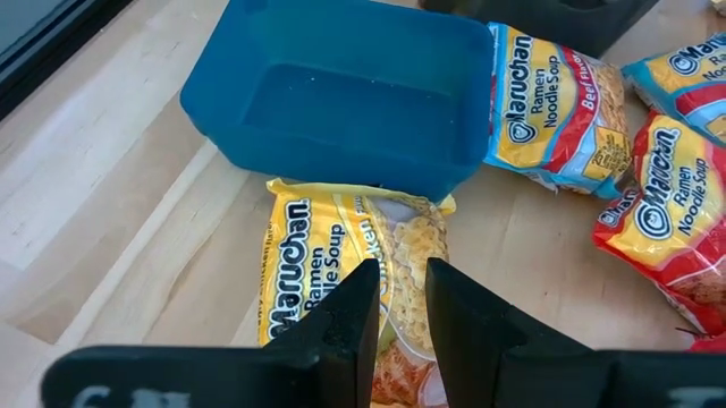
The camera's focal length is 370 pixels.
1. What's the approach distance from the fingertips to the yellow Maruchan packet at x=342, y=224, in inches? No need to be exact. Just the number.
4
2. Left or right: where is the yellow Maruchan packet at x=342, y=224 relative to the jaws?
left
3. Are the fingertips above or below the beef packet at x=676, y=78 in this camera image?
below
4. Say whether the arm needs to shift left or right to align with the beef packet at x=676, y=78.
right
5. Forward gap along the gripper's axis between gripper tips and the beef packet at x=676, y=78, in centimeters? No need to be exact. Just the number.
21
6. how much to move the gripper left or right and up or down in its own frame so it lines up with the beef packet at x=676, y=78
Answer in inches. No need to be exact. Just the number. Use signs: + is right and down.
9, -2
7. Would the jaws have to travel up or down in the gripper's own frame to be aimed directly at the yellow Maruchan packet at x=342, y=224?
down
